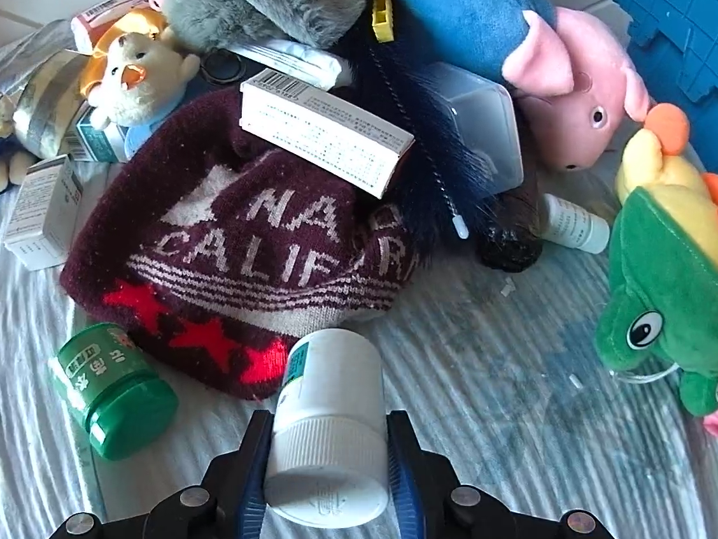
the white plastic bottle at 326,478 - width - 3.1 cm
the white plastic bottle at 326,478 camera distance - 9.0 cm
